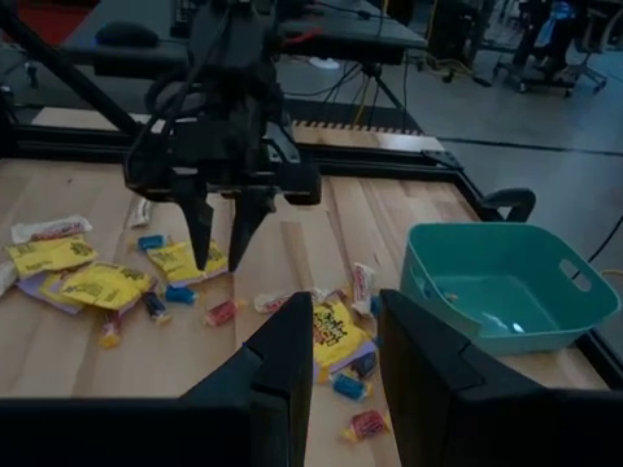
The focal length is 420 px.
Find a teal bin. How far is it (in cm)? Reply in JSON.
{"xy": [491, 271], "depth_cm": 54.5}
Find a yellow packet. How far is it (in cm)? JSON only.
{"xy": [49, 254], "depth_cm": 44.8}
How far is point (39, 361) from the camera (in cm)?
37.1
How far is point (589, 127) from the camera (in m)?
3.615
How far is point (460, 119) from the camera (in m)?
3.367
